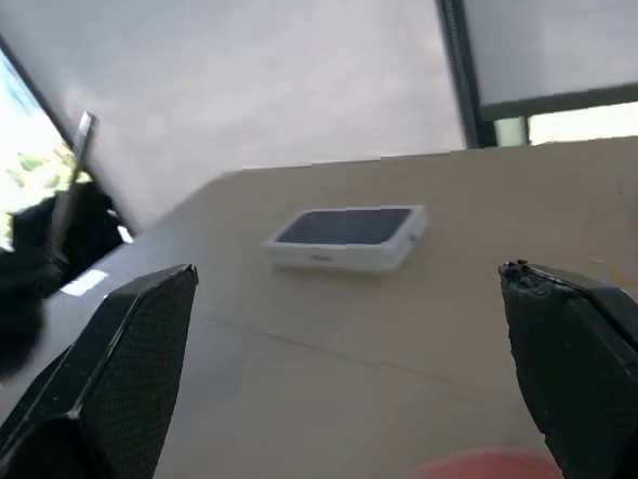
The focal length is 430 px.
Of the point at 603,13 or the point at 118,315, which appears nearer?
the point at 118,315

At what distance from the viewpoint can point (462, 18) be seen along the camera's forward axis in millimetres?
687

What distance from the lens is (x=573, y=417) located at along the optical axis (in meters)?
0.073

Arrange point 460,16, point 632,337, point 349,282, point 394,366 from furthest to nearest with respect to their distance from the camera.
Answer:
point 460,16
point 349,282
point 394,366
point 632,337

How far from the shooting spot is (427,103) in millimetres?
813

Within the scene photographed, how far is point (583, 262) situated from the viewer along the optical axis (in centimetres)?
37.4

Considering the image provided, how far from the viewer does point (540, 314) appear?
0.274ft

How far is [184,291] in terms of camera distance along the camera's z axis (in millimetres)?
94

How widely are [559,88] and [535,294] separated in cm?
69.5

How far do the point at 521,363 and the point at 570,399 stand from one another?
18 millimetres

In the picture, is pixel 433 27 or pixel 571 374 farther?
pixel 433 27

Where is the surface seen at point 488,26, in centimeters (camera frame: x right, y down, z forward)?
(25.9, -32.6, 67.0)

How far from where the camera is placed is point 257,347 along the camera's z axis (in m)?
0.431

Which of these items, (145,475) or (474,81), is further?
(474,81)

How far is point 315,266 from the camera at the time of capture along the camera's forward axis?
0.497 metres

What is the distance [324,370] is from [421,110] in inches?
23.84

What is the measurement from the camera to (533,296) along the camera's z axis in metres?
0.086

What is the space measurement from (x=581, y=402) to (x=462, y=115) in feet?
2.487

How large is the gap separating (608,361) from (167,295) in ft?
0.248

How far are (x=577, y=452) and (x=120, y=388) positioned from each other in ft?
0.244

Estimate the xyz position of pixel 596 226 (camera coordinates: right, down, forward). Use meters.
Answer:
(0.256, -0.012, 0.404)

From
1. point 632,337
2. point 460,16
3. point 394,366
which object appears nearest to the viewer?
point 632,337

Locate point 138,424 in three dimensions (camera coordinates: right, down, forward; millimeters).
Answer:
(-29, 30, 68)
